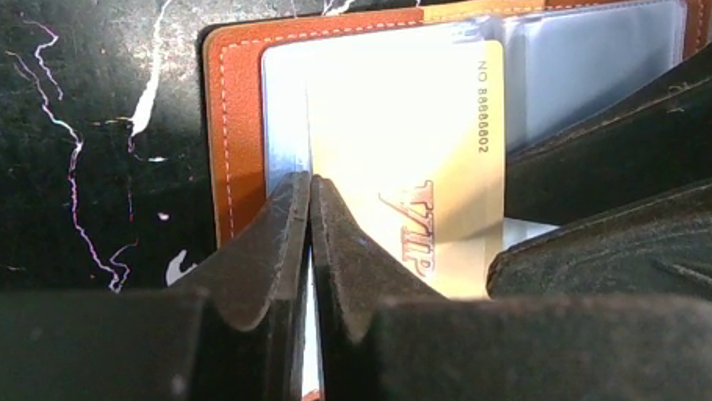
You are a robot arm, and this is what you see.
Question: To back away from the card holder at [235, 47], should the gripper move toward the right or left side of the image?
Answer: right

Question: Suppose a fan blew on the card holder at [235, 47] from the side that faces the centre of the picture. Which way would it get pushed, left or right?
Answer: left

